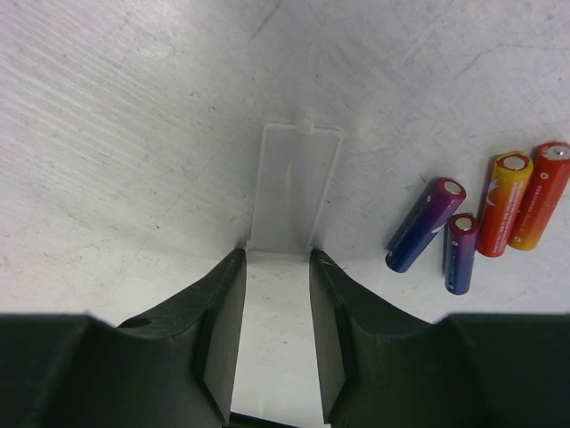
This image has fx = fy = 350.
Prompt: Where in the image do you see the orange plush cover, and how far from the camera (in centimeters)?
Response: Not found.

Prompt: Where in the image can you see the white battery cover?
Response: column 294, row 183

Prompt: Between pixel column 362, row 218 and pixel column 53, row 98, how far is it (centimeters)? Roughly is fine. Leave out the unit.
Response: 11

